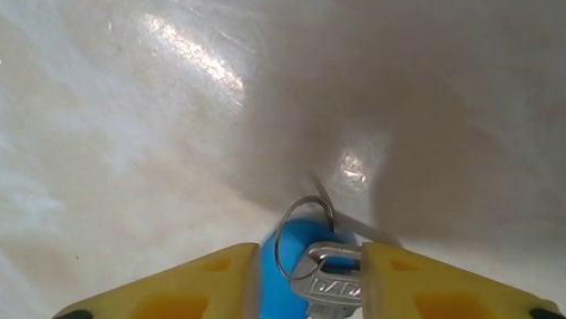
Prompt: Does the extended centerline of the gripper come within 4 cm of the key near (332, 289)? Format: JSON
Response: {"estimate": true}

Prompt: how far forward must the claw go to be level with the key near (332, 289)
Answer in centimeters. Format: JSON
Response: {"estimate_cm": 0.6}

